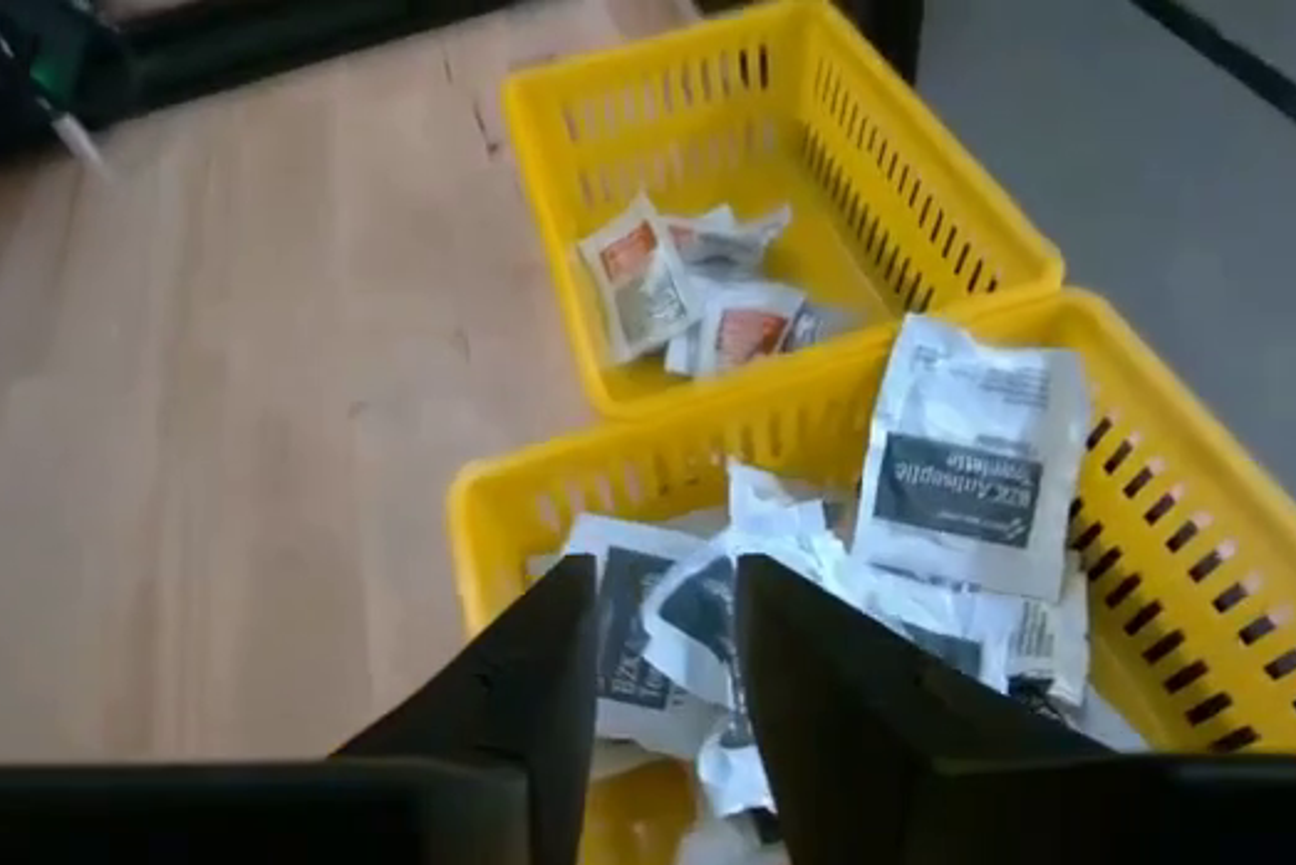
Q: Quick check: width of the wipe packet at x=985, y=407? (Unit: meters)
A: 0.046 m
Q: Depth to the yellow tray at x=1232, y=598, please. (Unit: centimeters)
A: 15.5 cm
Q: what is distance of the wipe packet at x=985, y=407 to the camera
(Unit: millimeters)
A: 178 mm
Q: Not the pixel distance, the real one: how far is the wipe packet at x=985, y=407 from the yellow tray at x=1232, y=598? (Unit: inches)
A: 2.3 in
